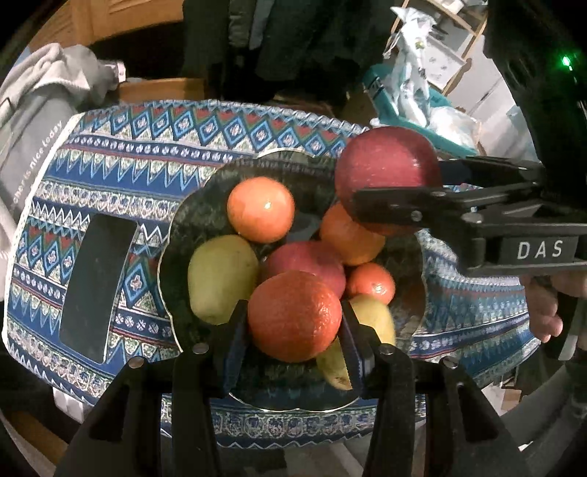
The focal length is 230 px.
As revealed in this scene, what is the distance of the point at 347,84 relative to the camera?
1.650 ft

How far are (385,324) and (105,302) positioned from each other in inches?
10.25

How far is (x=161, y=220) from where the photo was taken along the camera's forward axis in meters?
0.218

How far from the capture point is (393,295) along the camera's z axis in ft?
0.658

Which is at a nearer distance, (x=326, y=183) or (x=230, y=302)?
(x=230, y=302)

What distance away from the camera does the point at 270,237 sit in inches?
7.93

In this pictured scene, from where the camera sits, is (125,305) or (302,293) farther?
(125,305)

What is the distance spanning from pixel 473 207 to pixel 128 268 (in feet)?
0.898

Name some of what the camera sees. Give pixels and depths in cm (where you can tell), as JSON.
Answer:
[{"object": "blue patterned cloth", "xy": [128, 147], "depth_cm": 21.7}, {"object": "red apple", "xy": [307, 261], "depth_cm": 16.8}, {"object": "teal bin", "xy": [414, 106], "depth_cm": 43.3}, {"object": "black phone", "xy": [95, 290]}, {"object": "dark bowl", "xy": [190, 206], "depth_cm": 18.9}, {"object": "yellow-green pear", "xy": [220, 275], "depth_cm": 15.5}]

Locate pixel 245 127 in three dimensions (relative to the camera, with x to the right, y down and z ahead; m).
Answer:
(-0.061, -0.155, 0.258)

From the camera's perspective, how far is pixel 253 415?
0.156 m

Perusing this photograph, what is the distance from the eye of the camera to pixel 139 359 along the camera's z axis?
0.207 ft

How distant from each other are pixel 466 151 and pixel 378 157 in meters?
0.612

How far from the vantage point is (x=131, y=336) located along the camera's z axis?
0.166 meters

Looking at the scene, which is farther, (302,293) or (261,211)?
(261,211)

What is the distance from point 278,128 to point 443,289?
299 mm

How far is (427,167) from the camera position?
0.100 meters

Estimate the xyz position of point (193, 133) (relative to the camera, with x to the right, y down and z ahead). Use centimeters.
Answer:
(-12.7, -14.6, 24.4)
